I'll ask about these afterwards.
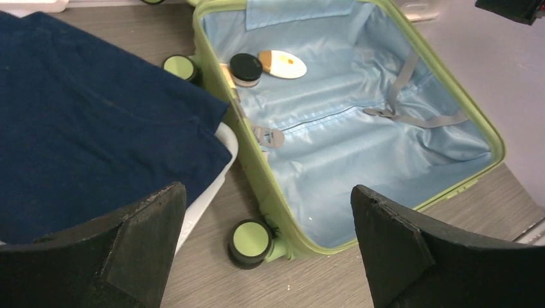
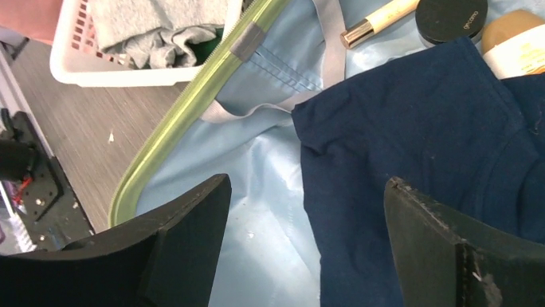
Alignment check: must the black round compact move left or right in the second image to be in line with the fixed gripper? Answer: left
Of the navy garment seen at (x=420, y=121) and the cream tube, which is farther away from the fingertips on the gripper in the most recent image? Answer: cream tube
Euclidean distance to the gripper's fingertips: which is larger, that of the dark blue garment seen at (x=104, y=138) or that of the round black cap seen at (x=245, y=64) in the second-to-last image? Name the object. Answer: round black cap
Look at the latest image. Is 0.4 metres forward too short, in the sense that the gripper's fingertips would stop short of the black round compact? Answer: nope
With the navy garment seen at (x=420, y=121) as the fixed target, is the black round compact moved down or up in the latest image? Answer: down
